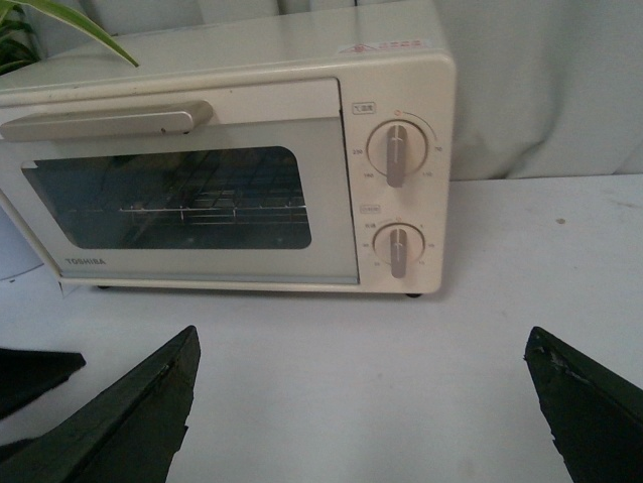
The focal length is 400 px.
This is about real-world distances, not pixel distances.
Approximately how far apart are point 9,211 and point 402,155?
33.0 centimetres

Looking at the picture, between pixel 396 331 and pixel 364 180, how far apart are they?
133 mm

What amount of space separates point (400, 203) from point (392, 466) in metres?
0.16

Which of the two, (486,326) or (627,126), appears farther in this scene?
(627,126)

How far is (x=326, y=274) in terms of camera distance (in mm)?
319

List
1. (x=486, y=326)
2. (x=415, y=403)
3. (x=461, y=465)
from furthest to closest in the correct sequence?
(x=486, y=326) → (x=415, y=403) → (x=461, y=465)

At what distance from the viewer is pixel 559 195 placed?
0.44 meters

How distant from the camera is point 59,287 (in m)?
0.42

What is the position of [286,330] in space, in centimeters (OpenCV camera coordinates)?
(-2.9, 7.5, 33.7)

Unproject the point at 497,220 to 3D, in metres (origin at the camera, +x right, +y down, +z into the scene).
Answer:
(0.185, -0.022, 0.421)

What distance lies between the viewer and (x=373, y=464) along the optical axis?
9.61 inches

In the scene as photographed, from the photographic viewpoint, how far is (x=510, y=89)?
0.40m

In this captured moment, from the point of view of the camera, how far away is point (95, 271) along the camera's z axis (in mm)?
367

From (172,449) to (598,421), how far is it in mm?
86

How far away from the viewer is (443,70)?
0.689 ft

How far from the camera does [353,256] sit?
0.990 ft

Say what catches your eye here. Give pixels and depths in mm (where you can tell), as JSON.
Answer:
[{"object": "grey curtain", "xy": [543, 82], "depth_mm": 392}, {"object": "oven", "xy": [232, 171]}]

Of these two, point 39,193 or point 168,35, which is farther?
point 168,35
